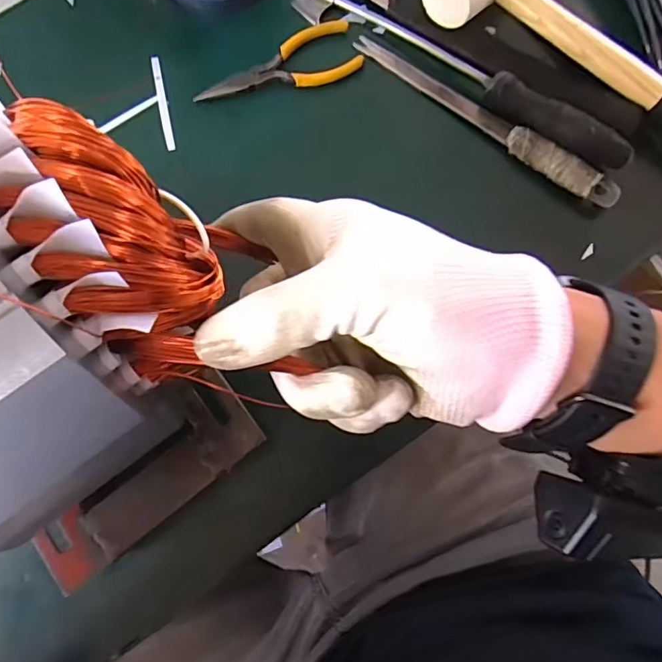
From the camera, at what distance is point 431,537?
1.400 ft

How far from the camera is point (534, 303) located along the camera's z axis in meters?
0.172

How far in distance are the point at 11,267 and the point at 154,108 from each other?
0.256 m

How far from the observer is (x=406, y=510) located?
445mm

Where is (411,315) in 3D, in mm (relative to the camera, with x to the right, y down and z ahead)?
(26, -5, 167)

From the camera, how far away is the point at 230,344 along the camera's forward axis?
0.170 m

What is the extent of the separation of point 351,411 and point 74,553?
189 mm

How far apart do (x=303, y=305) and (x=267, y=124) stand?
0.814 feet

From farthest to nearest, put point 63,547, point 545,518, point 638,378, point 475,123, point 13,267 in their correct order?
1. point 475,123
2. point 63,547
3. point 545,518
4. point 638,378
5. point 13,267

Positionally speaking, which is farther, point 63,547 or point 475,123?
point 475,123

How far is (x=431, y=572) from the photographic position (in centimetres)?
38.5

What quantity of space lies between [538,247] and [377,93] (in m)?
0.158

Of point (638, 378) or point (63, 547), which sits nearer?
point (638, 378)

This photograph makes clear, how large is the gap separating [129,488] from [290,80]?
29.3 centimetres

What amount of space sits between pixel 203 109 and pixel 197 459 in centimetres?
24.7

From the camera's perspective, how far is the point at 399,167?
1.206 ft

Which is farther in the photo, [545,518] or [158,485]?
[158,485]

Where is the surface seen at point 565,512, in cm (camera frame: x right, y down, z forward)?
(9.6, 7.5, 21.9)

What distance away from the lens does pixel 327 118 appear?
36.9 cm

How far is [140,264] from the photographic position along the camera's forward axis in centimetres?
16.8

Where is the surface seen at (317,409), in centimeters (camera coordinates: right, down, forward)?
(-0.5, 2.9, 19.3)

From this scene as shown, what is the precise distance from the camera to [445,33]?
36.7cm

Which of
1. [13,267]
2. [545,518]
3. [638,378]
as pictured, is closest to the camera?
[13,267]
